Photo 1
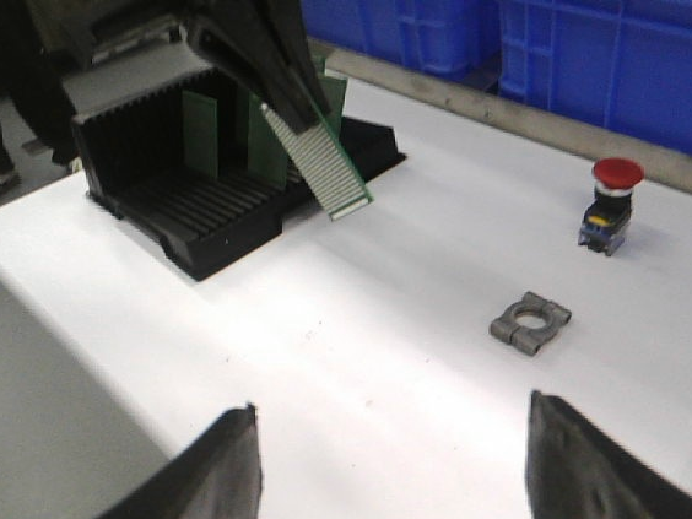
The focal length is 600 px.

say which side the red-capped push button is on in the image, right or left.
right
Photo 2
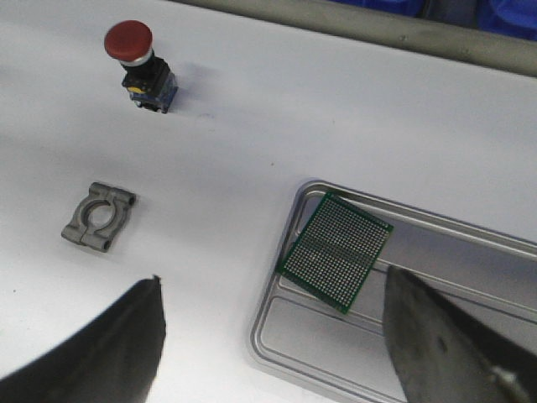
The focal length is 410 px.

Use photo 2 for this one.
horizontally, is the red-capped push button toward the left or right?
left
